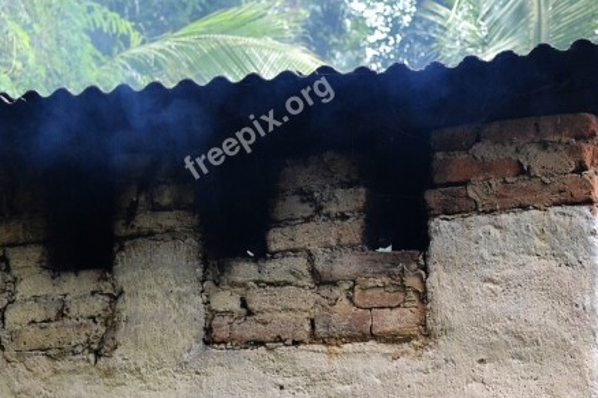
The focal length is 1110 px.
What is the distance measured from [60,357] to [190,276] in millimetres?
576

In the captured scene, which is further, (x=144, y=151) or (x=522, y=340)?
(x=144, y=151)

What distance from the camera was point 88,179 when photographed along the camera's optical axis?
432cm

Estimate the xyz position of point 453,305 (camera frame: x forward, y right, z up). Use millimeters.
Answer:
(3728, 520, -359)

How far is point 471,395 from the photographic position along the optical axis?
361cm

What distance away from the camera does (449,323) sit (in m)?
3.71

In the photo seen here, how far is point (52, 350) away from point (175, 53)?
899 cm

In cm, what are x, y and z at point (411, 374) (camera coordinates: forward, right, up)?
(369, 37, -58)

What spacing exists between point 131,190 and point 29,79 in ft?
34.7

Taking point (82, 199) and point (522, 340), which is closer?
point (522, 340)

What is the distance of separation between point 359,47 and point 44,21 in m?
5.60

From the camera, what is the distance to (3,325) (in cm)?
423

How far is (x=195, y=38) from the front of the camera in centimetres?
1258

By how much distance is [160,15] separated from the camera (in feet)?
55.0

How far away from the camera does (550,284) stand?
3646mm

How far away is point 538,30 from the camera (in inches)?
418

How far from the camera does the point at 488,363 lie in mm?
3630

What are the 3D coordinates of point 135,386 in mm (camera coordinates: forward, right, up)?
(3984, -584, -672)

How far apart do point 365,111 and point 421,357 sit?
90 cm

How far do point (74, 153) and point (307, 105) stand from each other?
38.8 inches
